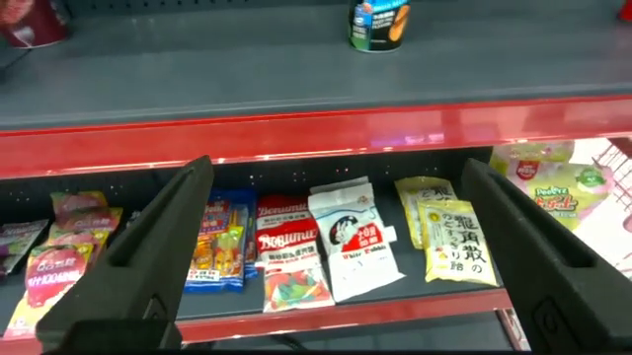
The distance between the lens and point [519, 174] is 22.6in.
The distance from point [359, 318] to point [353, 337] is 14.4in.
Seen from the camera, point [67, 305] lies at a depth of 2.6in.
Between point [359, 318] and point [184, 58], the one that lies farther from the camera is point [359, 318].
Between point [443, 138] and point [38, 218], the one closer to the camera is point [443, 138].
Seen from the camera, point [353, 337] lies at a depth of 36.3in.
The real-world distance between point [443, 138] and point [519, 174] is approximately 14.7in.
